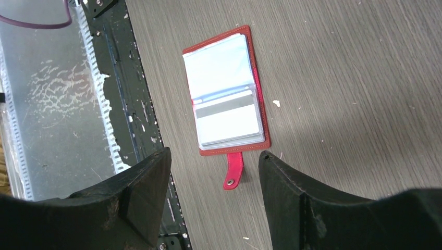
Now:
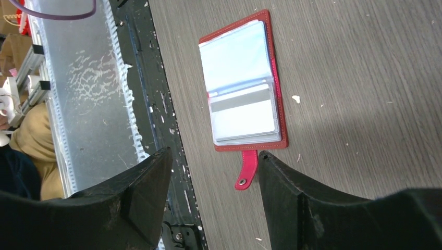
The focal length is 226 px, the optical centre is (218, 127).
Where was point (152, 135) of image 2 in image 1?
[132, 145]
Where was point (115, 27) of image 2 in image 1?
[90, 37]
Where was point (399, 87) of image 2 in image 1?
[360, 91]
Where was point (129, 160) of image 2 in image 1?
[105, 173]
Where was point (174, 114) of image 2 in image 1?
[156, 123]
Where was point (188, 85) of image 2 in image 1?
[171, 93]
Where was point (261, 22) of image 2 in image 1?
[243, 36]
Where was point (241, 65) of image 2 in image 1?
[225, 73]
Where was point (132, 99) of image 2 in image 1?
[109, 109]
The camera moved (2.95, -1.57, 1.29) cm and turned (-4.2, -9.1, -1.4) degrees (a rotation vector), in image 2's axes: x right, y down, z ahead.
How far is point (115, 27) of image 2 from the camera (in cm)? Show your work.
Same point in image 1: (90, 37)
Lens distortion: small
With the camera's turn undone = (90, 37) rotated by (4.2, 9.1, 1.4) degrees = (133, 22)
Disparity in x = 133 − 115 = 18 px
Pixels from centre = 133 − 218 = -85 px
Depth = (focal length × move right − pixels from centre × move ahead) ÷ disparity = (226 × 2.95 − (-85) × 1.29) ÷ 18 = (666.7 − (-109.65)) ÷ 18 = 776.35 ÷ 18 = 43.1 cm
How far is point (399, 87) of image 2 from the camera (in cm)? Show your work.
Same point in image 1: (360, 91)
Lens distortion: small
With the camera's turn undone = (360, 91) rotated by (4.2, 9.1, 1.4) degrees = (420, 72)
Disparity in x = 420 − 399 = 21 px
Pixels from centre = 420 − 218 = 202 px
Depth = (focal length × move right − pixels from centre × move ahead) ÷ disparity = (226 × 2.95 − 202 × 1.29) ÷ 21 = (666.7 − 260.58) ÷ 21 = 406.12 ÷ 21 = 19.3 cm
